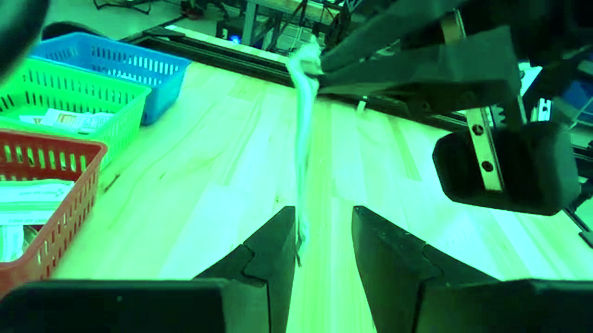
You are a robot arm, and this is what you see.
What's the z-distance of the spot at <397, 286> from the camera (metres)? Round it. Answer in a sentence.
It's about 0.07 meters away.
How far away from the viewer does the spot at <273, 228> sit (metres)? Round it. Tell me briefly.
Approximately 0.08 meters.
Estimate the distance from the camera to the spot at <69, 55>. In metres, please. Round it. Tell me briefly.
Roughly 0.38 meters.
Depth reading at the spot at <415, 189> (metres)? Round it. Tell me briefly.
About 0.39 meters.
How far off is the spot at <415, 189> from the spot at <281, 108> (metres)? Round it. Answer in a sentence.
I get 0.24 meters.
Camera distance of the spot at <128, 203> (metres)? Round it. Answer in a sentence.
Its depth is about 0.26 meters.
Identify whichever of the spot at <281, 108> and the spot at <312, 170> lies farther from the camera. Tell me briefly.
Probably the spot at <281, 108>.
